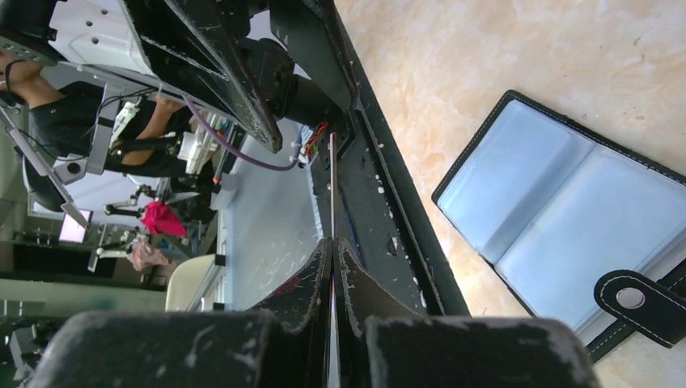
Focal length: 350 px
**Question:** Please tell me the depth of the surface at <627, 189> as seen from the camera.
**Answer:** 17.7 cm

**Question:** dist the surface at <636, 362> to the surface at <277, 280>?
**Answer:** 44.4 cm

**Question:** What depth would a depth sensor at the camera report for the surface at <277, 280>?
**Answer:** 53.6 cm

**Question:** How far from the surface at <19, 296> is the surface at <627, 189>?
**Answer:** 454.8 cm

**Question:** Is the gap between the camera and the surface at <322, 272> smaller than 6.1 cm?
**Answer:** No

